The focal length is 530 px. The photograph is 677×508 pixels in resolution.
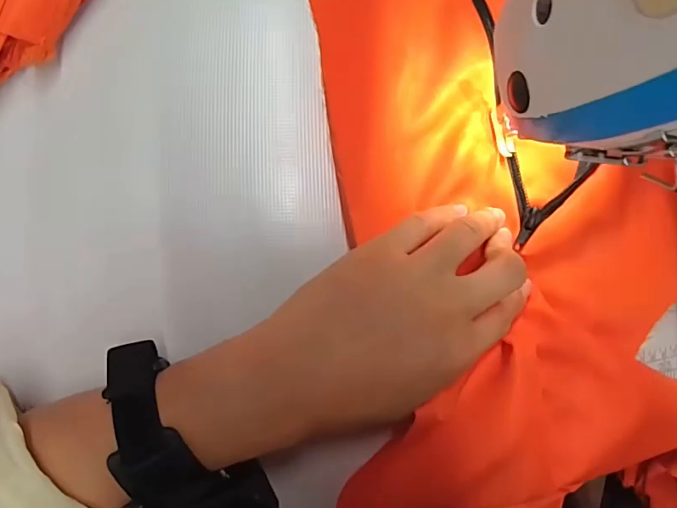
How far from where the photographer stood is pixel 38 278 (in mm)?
239

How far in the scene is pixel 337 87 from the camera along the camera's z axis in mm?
255

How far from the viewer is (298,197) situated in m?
0.26

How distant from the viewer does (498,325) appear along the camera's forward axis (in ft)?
0.78

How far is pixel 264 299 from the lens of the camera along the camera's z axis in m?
0.26

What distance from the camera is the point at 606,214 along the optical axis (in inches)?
10.91

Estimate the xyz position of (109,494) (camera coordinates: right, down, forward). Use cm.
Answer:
(-9.7, 9.9, 18.5)

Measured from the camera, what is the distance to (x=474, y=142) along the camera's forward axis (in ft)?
0.89

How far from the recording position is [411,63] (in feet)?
0.83

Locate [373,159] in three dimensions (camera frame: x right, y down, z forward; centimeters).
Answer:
(1.6, -4.5, 24.4)

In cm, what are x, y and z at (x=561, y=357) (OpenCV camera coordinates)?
(11.8, 5.6, 25.8)

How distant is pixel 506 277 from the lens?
0.22 metres
